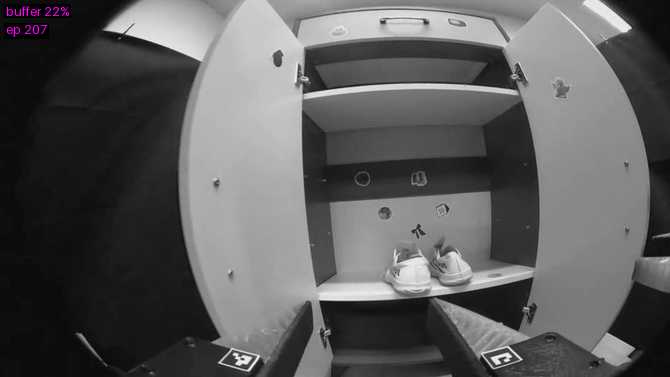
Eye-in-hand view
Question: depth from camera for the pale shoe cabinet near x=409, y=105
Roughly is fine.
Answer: Approximately 47 centimeters.

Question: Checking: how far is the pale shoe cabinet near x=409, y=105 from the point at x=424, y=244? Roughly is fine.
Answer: Around 43 centimeters, point to point.

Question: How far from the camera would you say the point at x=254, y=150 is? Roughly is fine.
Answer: I'd say 26 centimeters.

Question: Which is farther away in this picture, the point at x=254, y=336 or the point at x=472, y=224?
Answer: It's the point at x=472, y=224.

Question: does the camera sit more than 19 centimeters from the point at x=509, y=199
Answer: yes

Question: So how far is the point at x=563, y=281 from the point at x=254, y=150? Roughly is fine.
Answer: About 52 centimeters, straight-line.

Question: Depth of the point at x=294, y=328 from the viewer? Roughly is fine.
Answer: I'd say 11 centimeters.

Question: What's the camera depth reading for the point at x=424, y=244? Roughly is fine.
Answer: Depth: 60 centimeters.

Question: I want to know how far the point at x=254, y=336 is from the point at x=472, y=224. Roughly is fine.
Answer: My estimate is 66 centimeters.

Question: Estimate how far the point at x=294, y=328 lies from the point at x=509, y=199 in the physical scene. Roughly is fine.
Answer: approx 57 centimeters

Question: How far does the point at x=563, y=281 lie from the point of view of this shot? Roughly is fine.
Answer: Around 20 centimeters.

